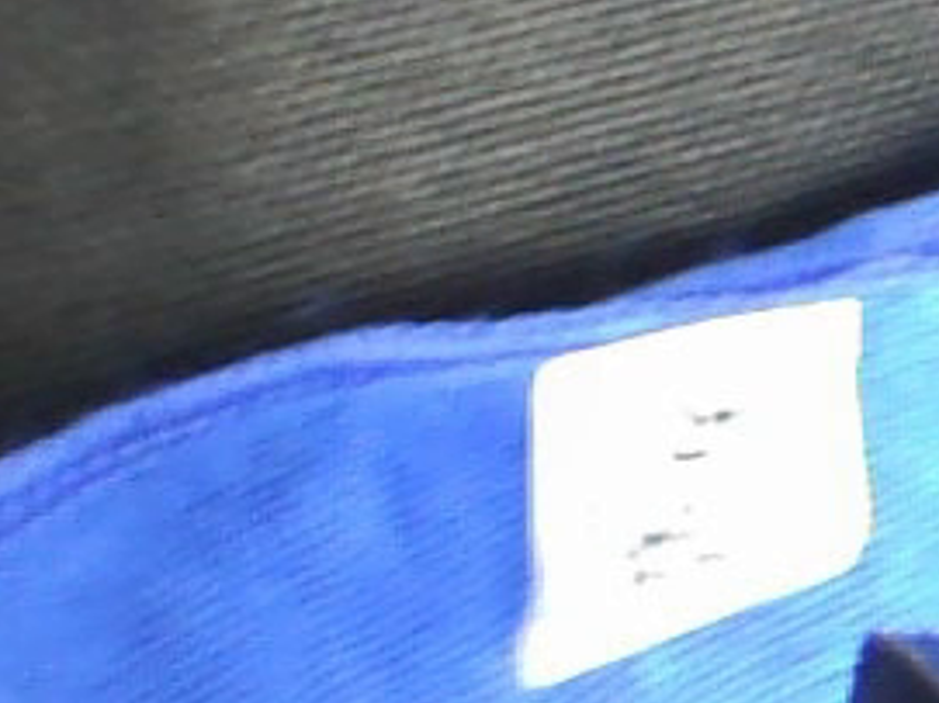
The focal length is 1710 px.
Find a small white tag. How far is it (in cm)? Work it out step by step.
Position in the image: (698, 490)
Edge pixels: (655, 334), (718, 622)
Size in the image = √((718 − 655)² + (622 − 334)²) = 295 px
Actual size ≈ 2.5 cm
Distance from the camera = focal length × actual size / size in the image = 1710 × 2.5 / 295 = 14.5 cm
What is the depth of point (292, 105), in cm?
13.3
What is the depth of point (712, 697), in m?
0.14
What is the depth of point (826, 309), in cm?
14.3
